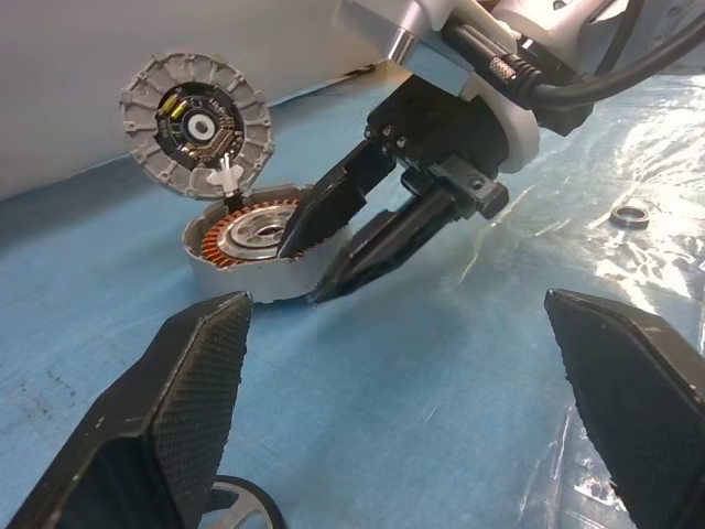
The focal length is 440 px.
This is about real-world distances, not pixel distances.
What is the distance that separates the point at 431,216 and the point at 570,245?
0.12 meters

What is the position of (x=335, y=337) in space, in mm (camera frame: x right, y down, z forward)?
(-8, 33, 206)

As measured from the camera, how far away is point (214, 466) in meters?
0.08

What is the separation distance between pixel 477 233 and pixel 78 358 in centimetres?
23.6

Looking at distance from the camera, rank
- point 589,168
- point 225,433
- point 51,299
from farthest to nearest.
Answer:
point 589,168 → point 51,299 → point 225,433

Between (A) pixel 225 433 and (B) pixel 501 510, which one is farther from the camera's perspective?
(B) pixel 501 510

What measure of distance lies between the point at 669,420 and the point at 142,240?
34.0 centimetres

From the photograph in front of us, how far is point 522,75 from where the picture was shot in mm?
126

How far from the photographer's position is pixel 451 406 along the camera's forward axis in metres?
0.17

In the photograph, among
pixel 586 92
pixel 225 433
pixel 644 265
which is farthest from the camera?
pixel 644 265

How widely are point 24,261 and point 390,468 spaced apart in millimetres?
334

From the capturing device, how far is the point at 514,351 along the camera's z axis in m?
0.19

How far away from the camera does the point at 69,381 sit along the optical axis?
0.688 feet

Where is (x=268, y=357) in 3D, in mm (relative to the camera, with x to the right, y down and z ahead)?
(-39, 41, 202)

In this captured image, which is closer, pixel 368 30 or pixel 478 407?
pixel 368 30

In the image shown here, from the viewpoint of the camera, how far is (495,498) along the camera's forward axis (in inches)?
5.34

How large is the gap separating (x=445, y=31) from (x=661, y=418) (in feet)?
0.40

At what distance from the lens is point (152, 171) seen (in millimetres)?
248

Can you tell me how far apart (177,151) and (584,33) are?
0.710 feet

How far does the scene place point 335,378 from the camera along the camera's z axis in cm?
18.6

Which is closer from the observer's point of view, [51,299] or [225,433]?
[225,433]

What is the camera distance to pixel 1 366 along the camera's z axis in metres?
0.23

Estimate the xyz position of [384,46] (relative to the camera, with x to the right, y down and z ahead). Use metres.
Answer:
(0.010, -0.072, 0.139)
